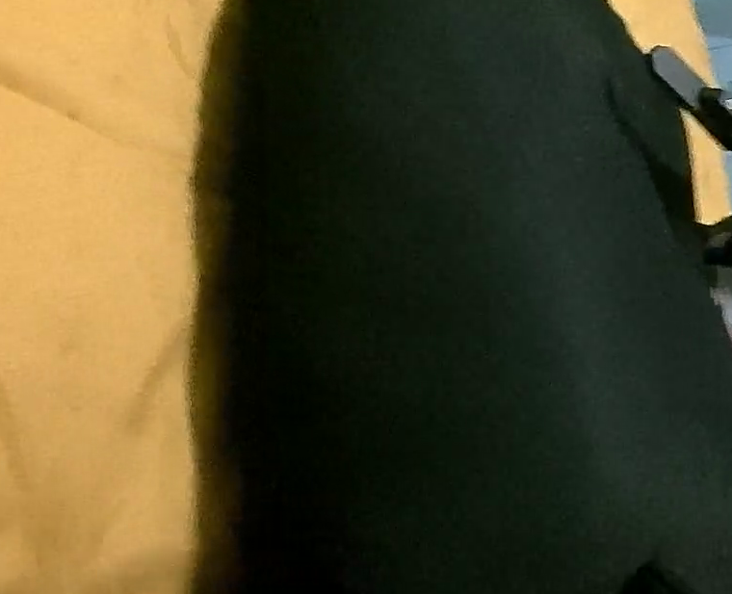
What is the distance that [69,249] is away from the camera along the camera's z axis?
114mm

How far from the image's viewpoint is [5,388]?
100 millimetres

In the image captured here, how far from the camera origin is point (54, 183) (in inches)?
4.46

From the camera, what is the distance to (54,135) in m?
0.115

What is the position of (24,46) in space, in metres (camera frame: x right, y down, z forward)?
(-0.061, -0.045, 0.110)

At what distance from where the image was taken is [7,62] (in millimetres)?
107

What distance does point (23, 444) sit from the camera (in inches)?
3.99

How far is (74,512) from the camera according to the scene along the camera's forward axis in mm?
108

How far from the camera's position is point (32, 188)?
0.110m

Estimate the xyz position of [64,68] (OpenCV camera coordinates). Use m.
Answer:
(-0.055, -0.042, 0.117)

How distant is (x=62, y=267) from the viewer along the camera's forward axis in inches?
4.43
